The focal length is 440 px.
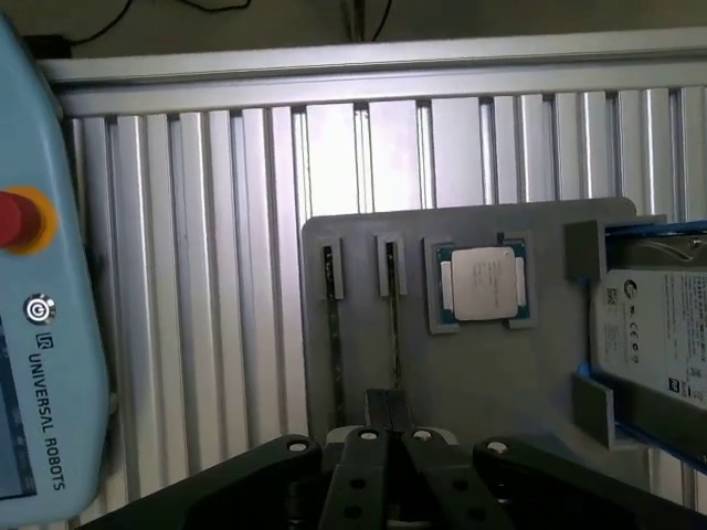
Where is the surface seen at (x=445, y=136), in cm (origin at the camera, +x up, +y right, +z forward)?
(8.5, 5.9, 27.6)

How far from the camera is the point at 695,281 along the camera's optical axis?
0.182 meters

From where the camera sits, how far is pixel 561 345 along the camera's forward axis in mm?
269

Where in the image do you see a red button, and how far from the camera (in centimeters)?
(17,220), 21.8 centimeters

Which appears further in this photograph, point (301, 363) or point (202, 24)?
point (202, 24)

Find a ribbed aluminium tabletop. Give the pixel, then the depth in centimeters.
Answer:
(221, 276), 28.1 centimeters

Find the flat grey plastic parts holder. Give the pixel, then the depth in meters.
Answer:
[485,377], 0.269 meters

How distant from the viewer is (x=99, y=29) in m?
1.140

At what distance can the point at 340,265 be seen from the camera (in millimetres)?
249

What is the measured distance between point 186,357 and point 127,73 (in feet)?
0.612

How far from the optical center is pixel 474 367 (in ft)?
0.882

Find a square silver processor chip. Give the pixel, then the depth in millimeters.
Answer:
(484,282), 256 millimeters

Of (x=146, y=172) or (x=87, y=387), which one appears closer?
(x=87, y=387)

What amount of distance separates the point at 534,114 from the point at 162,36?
1183 mm

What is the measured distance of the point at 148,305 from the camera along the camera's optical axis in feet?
0.916

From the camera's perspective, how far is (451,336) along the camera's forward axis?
0.269 meters

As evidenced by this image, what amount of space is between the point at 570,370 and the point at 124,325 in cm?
28.5

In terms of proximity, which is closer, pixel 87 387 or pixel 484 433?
pixel 87 387

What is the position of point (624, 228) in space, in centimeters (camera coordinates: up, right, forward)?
(2.3, 14.8, 23.5)

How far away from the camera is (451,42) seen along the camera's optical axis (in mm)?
275

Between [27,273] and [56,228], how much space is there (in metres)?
0.030
